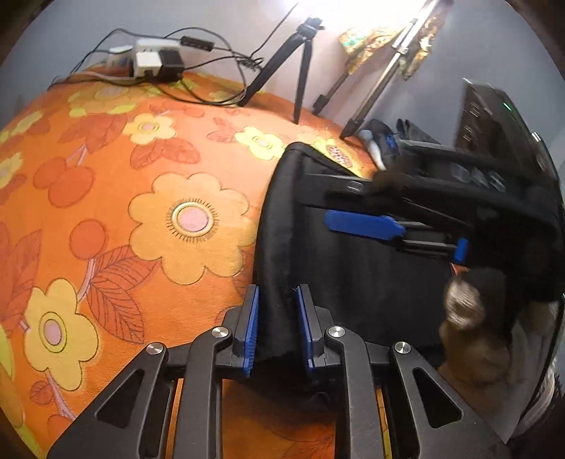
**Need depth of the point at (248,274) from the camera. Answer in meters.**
Maybe 0.155 meters.

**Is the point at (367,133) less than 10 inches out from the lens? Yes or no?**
no

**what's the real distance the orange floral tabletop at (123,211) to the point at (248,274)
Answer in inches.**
Close to 4.3 inches.

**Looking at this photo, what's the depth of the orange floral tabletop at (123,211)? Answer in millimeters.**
About 136 millimeters from the camera.

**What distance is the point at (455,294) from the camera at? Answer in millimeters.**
94 millimeters from the camera.

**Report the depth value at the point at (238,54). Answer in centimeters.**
30.5 centimeters, roughly.

